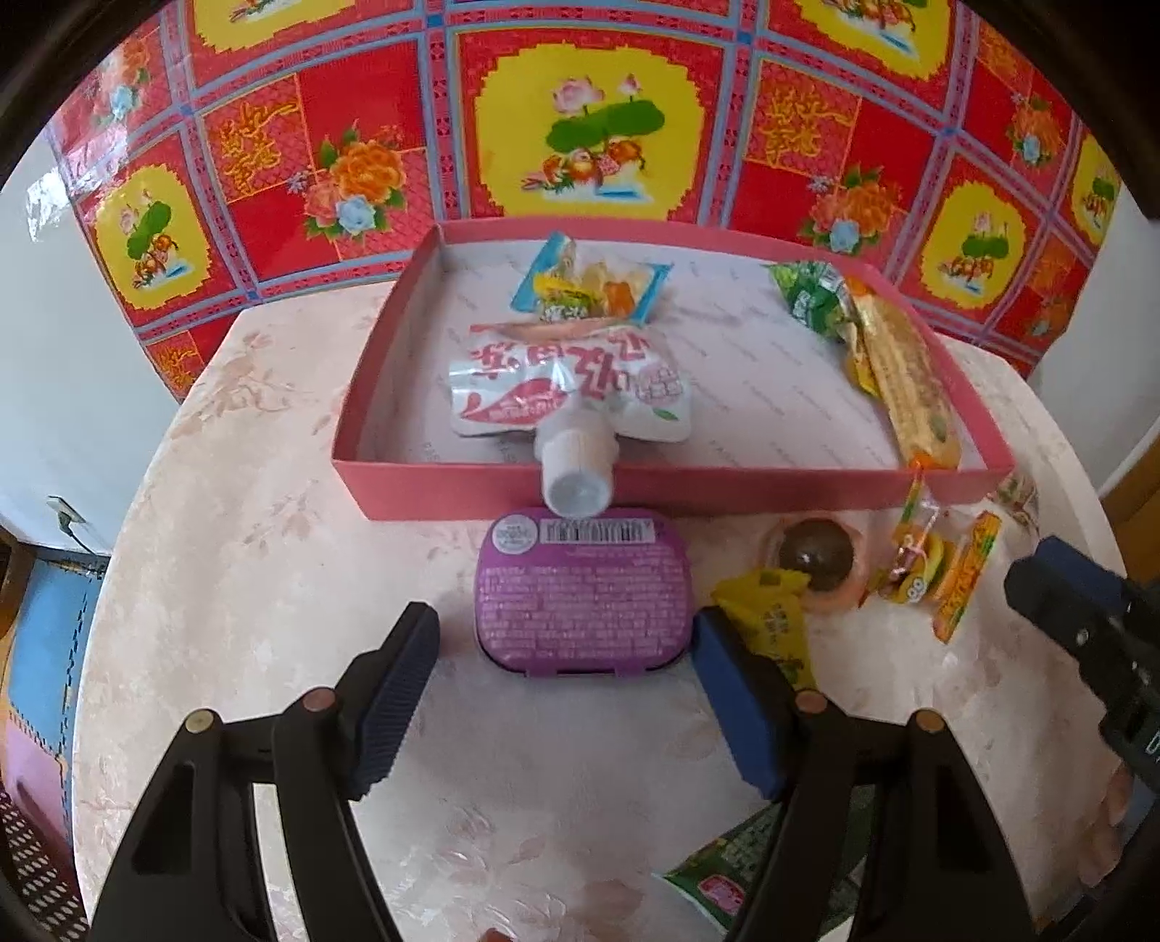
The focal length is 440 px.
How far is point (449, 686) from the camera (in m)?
0.112
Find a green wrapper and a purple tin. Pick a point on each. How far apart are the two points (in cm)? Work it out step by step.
Green wrapper: pixel (734, 858), depth ≈ 6.9 cm
Purple tin: pixel (570, 596), depth ≈ 11.1 cm
Offset across the image ≈ 6.7 cm
Depth offset = 11.1 - 6.9 = 4.2 cm
Distance = √(offset across the image² + depth offset²) = √(6.7² + 4.2²) = 7.9 cm
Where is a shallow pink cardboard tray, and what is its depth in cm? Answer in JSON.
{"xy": [783, 433], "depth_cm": 16.5}
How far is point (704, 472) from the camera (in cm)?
11.7
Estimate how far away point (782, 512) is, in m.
0.142
